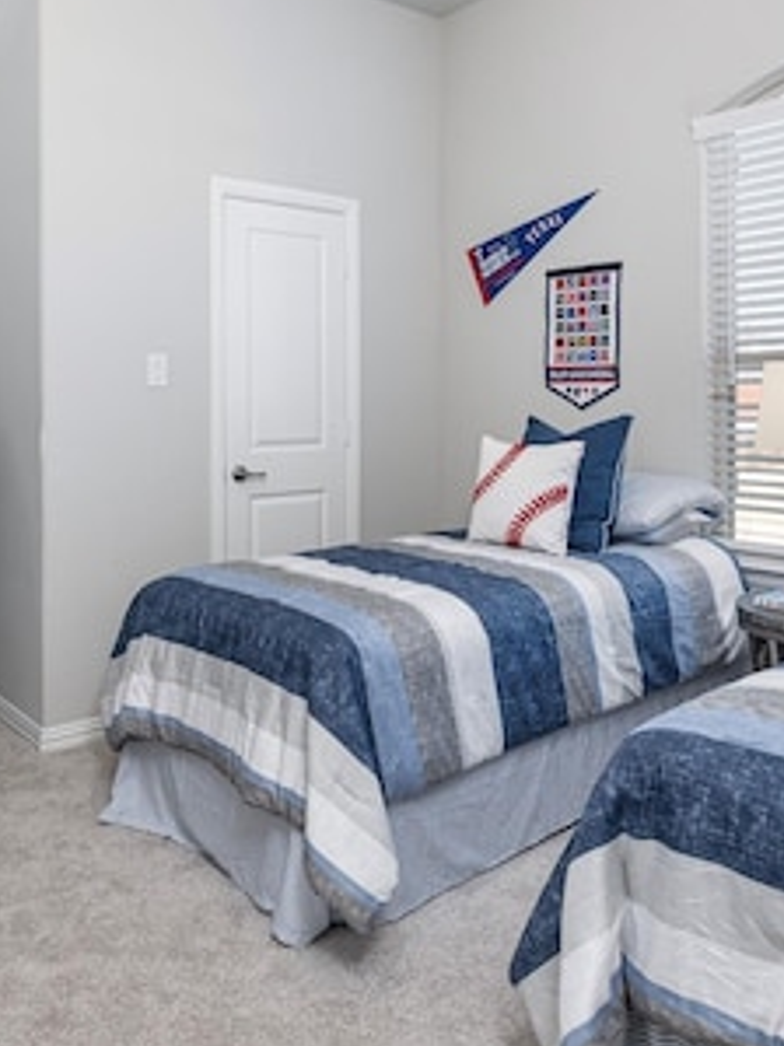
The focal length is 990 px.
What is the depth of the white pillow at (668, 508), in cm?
322.9
